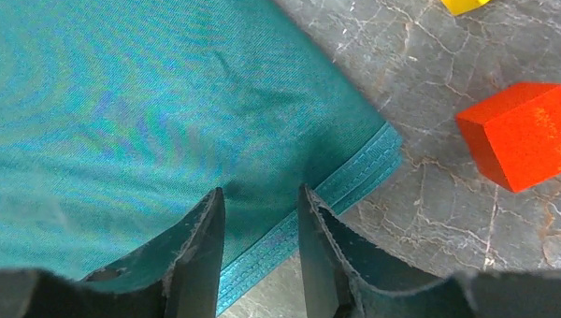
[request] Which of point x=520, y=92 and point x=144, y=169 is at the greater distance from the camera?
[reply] point x=144, y=169
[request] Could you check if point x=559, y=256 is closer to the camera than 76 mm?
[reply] no
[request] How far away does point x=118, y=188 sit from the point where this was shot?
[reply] 160 mm
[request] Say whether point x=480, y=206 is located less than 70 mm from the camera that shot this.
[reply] no
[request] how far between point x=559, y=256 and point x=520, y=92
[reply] 68 mm
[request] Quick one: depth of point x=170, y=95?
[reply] 149 mm
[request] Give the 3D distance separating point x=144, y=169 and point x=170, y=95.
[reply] 31 mm
